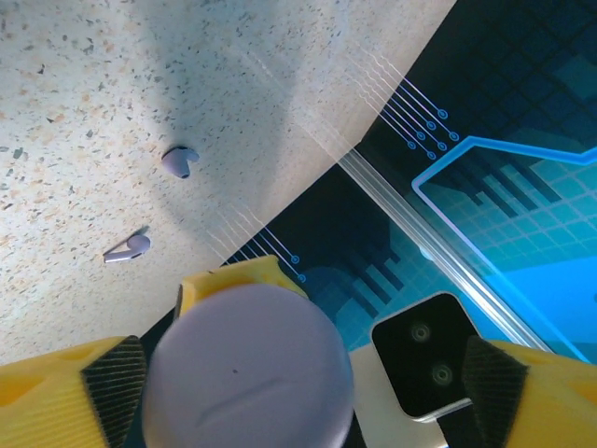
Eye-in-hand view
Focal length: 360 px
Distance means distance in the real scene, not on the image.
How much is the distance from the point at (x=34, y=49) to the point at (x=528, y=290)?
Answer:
83.6 centimeters
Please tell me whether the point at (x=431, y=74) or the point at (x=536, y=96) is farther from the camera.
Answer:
The point at (x=431, y=74)
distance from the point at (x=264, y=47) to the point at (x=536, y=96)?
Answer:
41.3 centimeters
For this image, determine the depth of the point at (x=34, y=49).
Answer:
10.1 centimeters
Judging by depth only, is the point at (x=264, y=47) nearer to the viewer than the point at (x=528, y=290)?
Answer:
Yes
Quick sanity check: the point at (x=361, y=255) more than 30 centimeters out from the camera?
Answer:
Yes
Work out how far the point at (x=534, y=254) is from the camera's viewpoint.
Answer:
63.8 centimeters
